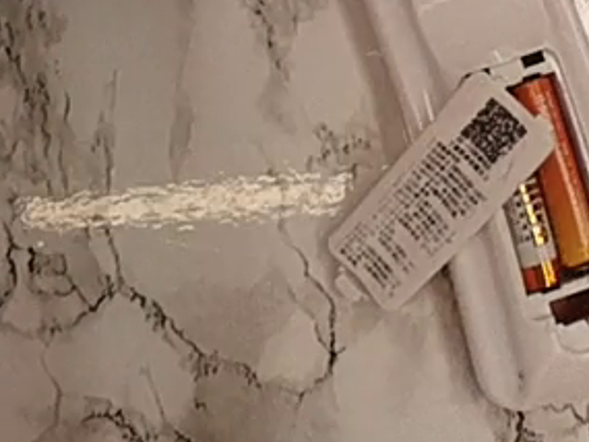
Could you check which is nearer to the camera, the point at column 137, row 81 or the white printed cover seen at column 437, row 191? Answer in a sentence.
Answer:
The white printed cover seen at column 437, row 191 is closer to the camera.
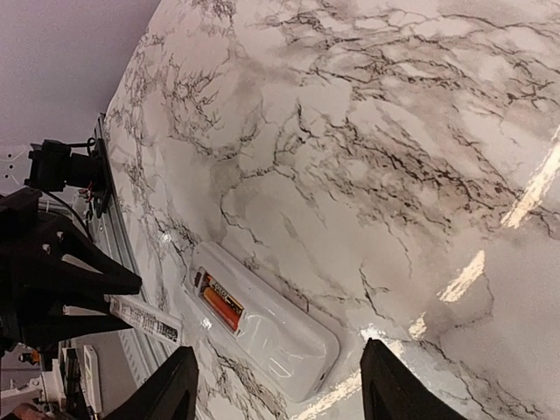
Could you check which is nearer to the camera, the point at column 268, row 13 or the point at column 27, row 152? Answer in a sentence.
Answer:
The point at column 268, row 13 is closer to the camera.
